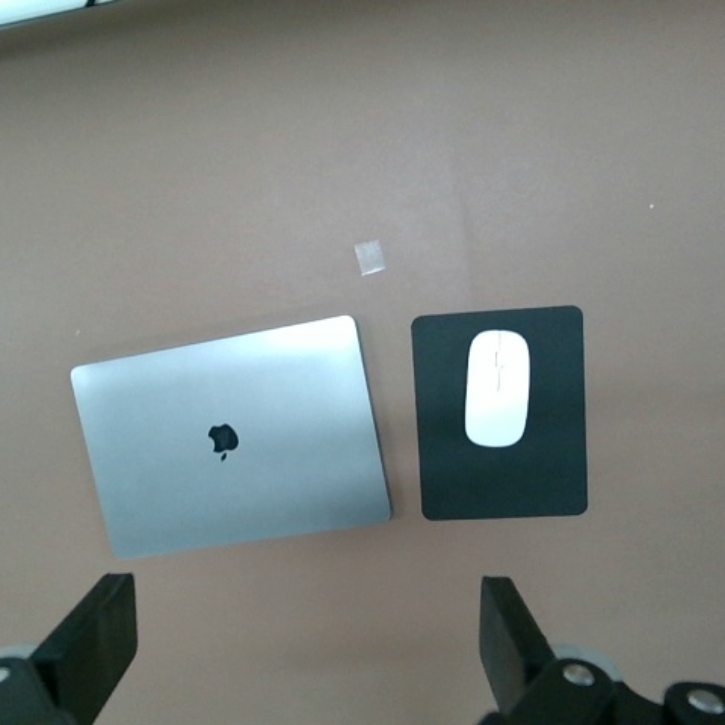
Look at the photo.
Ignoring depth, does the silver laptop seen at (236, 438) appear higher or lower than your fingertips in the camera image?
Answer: Higher.
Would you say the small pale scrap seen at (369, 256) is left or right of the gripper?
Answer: right
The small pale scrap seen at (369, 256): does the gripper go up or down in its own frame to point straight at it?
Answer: up
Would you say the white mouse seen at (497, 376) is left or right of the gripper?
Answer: right
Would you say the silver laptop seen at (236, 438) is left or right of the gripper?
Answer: left
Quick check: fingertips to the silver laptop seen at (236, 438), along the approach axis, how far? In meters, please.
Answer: 0.424
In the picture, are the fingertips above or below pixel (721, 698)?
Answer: Above.
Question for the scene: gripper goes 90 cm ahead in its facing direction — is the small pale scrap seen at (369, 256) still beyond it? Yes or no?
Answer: No.
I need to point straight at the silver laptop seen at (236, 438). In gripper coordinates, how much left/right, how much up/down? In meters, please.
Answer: 0.101 left, 0.045 down
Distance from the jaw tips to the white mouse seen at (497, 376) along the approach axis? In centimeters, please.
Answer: 40.8
